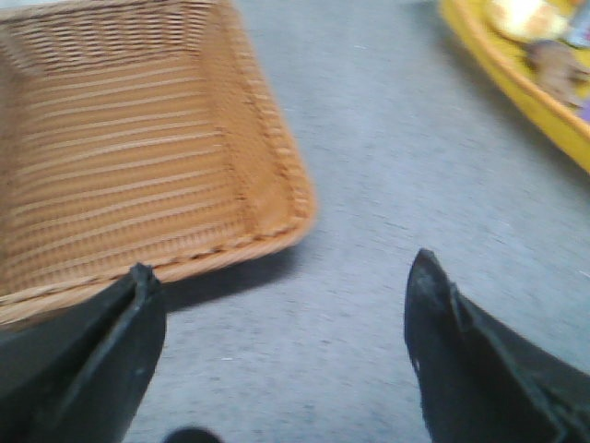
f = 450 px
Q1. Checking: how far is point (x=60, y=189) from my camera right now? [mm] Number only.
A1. 361

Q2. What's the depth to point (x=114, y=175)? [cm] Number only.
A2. 37.1

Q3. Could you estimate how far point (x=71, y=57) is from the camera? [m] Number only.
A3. 0.464

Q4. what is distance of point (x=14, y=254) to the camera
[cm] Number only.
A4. 31.9

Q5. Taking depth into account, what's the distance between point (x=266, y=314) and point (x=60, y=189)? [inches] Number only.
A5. 7.7

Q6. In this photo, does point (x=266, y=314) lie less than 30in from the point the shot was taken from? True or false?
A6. True

